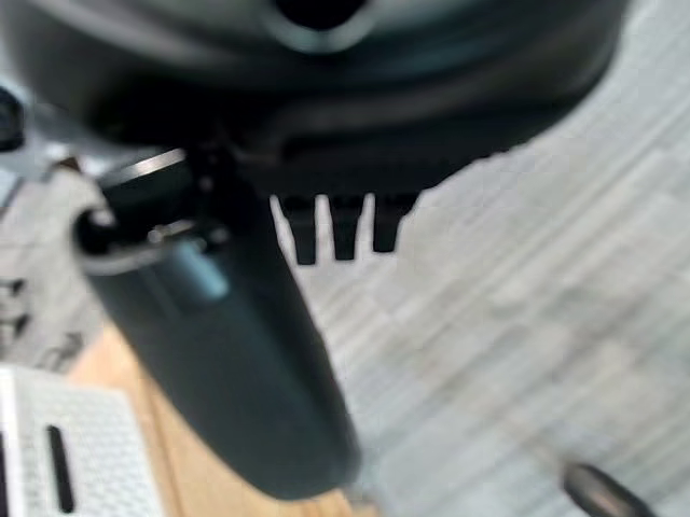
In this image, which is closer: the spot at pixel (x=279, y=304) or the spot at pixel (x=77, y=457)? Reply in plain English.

The closer one is the spot at pixel (x=279, y=304).

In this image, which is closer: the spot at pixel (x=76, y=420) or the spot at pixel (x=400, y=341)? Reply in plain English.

The closer one is the spot at pixel (x=76, y=420).

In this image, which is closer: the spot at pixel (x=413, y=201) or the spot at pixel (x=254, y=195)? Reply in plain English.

The closer one is the spot at pixel (x=254, y=195).

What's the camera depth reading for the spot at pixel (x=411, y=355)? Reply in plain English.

68.0 cm or so.

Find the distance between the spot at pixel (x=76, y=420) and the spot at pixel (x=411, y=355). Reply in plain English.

Around 54.3 cm.

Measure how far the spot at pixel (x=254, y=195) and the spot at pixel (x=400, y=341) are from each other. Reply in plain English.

Roughly 64.7 cm.

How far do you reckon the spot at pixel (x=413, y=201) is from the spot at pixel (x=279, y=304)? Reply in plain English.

Best guess: 7.2 cm.

